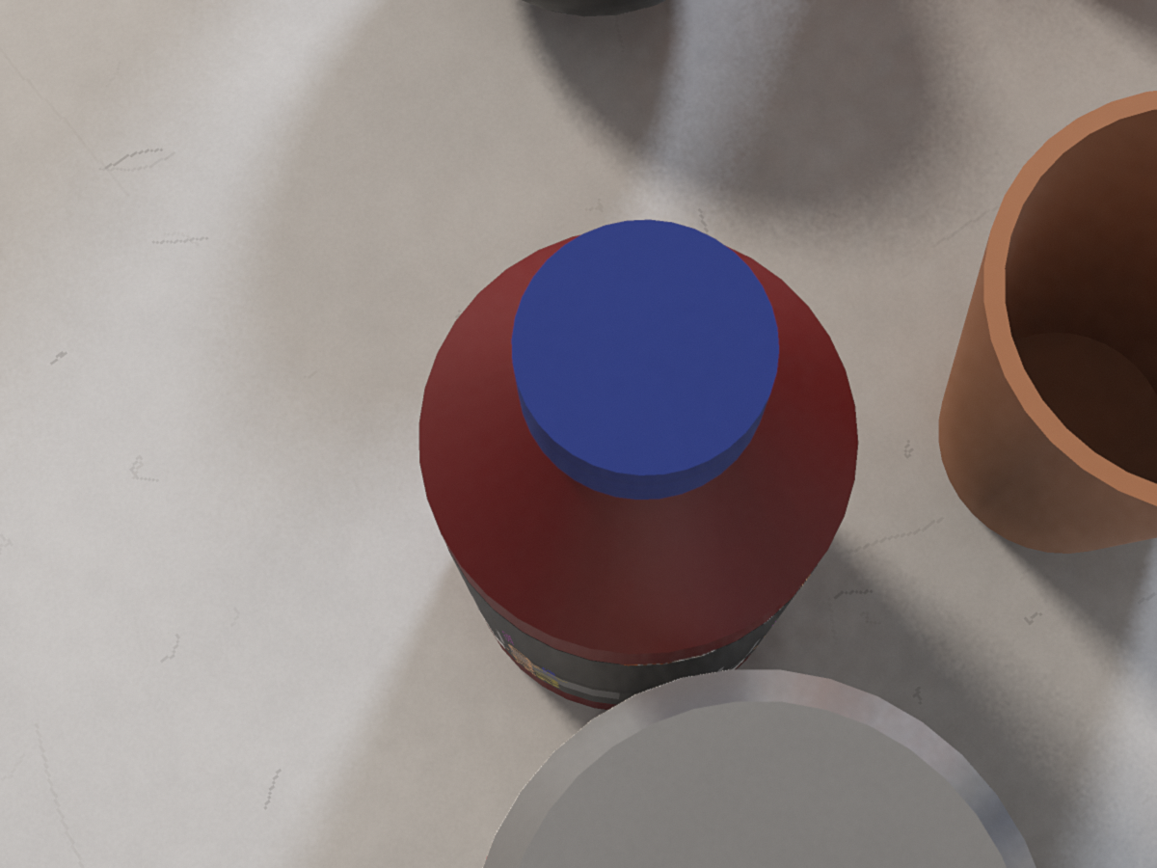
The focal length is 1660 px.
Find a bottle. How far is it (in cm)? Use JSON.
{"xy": [635, 456], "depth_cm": 18.3}
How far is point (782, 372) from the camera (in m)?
0.208
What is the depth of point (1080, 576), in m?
0.313
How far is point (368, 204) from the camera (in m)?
0.334
